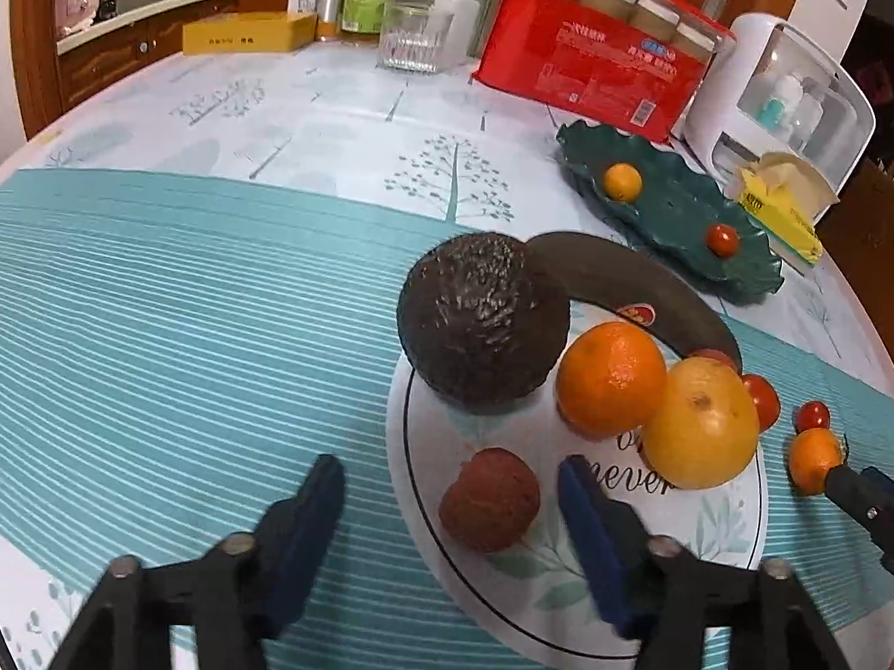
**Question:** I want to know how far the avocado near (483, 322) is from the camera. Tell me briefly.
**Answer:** The avocado near (483, 322) lies at roughly 4.9 in from the camera.

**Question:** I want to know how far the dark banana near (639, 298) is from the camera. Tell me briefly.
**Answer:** The dark banana near (639, 298) lies at roughly 7.8 in from the camera.

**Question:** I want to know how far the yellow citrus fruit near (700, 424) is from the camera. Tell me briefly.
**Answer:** The yellow citrus fruit near (700, 424) lies at roughly 5.2 in from the camera.

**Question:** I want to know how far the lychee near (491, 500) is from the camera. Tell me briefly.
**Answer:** The lychee near (491, 500) lies at roughly 4.5 in from the camera.

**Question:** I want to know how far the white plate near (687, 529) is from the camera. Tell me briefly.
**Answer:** The white plate near (687, 529) lies at roughly 5.9 in from the camera.

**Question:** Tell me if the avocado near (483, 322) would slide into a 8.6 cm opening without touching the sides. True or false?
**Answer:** True

